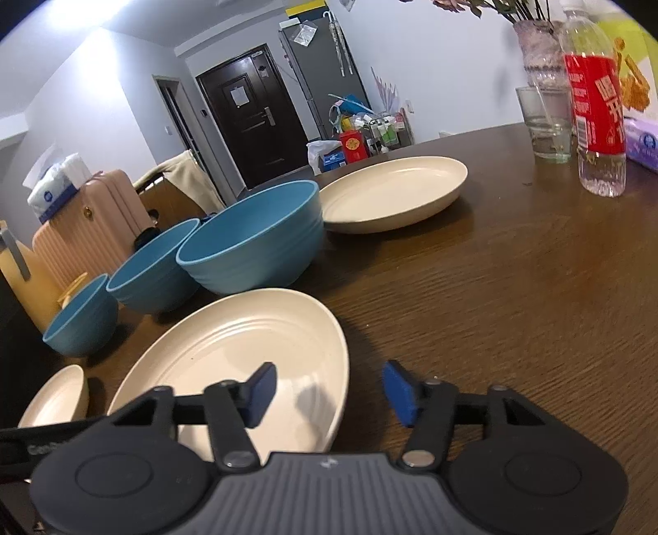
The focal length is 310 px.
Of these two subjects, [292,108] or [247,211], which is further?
[292,108]

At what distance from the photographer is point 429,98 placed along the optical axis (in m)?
1.247

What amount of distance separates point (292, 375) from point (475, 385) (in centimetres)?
10.8

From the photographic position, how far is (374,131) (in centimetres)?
175.4

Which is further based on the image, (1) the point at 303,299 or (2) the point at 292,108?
(2) the point at 292,108

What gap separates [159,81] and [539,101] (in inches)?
158.78

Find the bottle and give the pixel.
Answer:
(594, 111)

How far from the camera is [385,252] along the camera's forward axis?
0.278m

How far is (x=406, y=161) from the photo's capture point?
0.398m

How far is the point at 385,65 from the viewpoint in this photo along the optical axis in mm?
1587

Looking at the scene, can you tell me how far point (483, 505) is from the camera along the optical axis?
38mm

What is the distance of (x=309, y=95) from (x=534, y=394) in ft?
10.412

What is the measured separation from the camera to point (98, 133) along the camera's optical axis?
1.955 meters

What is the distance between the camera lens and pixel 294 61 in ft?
7.559

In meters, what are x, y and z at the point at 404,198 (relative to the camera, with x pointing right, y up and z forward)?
(0.087, 0.117, 0.344)

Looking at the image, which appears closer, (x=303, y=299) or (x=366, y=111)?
(x=303, y=299)

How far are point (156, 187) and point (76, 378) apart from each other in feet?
2.075

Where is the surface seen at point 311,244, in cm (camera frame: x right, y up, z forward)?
(-1.6, 4.4, 25.6)
